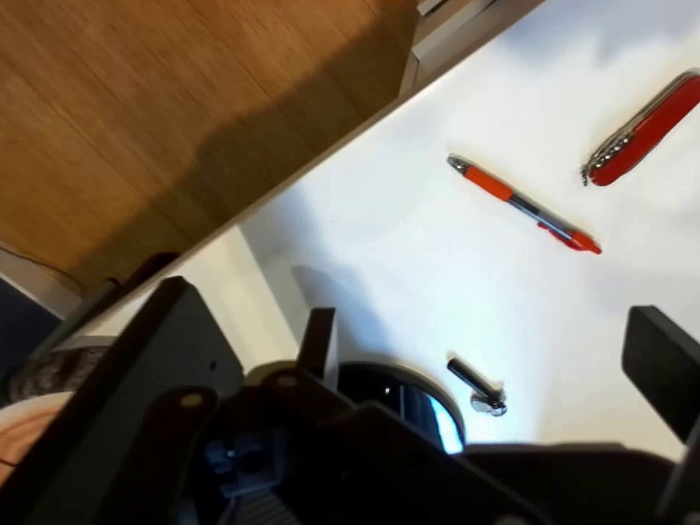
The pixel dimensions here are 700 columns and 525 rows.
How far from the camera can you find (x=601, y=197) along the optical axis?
1.272 feet

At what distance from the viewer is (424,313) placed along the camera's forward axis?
469 mm

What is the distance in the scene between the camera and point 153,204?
1363 millimetres

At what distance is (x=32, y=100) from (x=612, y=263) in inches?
51.88

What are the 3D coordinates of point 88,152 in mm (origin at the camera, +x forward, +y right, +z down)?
(1317, -623, -262)

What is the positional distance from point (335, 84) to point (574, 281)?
84.4 cm

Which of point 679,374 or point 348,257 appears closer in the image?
point 679,374

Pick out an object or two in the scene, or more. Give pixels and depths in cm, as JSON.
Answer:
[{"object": "small black cylinder", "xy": [472, 381], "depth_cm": 49.9}, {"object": "red pen", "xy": [526, 204], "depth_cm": 39.1}]

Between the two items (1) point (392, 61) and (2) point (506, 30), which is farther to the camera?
(1) point (392, 61)

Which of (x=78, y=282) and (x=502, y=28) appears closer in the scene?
(x=502, y=28)

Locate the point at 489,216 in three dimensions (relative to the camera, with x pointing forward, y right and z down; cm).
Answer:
(40.9, 10.8, -3.6)

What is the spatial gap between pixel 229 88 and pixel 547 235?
95.0 centimetres

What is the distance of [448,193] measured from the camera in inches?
15.92

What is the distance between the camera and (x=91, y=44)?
118.3cm

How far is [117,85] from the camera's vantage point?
122.1 centimetres

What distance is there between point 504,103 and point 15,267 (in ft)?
4.834

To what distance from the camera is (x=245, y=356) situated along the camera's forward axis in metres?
0.526

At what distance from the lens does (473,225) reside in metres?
0.415
